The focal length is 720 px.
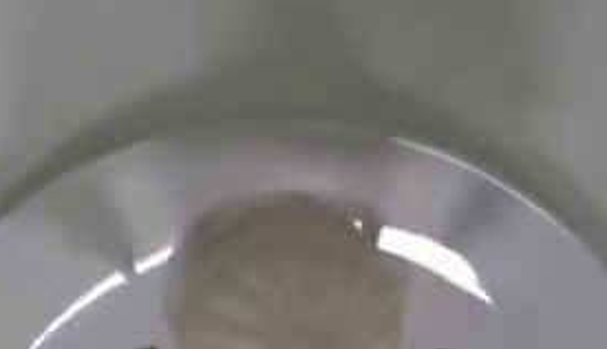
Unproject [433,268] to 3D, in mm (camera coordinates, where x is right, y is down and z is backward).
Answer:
(48, 35, -270)

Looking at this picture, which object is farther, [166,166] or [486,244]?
[486,244]

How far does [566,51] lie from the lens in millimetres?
295

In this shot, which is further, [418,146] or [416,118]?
[416,118]

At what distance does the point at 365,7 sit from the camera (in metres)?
0.279

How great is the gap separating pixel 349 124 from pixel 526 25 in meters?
0.092

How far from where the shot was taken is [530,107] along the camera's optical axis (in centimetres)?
29.2

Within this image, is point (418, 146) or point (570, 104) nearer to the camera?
point (418, 146)

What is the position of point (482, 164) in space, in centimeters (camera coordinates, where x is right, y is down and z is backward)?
(7.0, -0.4, -28.8)

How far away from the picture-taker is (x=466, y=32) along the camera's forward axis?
287 mm

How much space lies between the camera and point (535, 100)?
0.293m

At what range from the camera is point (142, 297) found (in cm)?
25.3

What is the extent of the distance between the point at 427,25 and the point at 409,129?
0.041 metres

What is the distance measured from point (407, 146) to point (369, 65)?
0.041m

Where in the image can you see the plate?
[522,347]

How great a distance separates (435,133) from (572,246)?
0.065 meters

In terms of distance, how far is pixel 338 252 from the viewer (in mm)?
259

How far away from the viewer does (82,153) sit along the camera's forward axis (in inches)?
10.16
